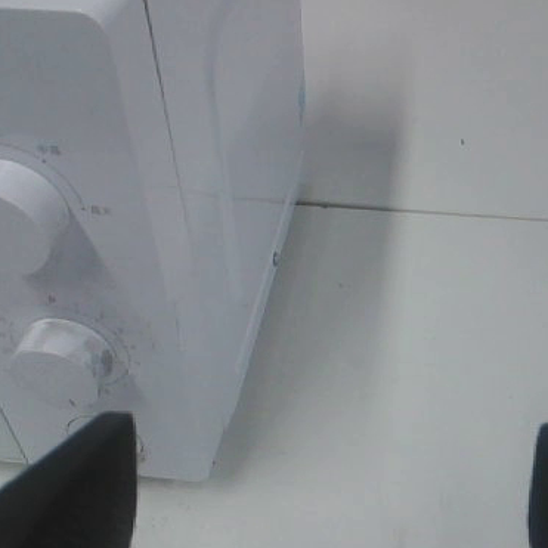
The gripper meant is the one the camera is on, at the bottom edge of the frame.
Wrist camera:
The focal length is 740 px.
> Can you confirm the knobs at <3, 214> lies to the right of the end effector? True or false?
false
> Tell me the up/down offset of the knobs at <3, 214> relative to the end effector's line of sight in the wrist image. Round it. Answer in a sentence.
The knobs at <3, 214> are 0.01 m up.
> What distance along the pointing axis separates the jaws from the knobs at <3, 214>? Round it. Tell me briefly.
Around 0.14 m to go.
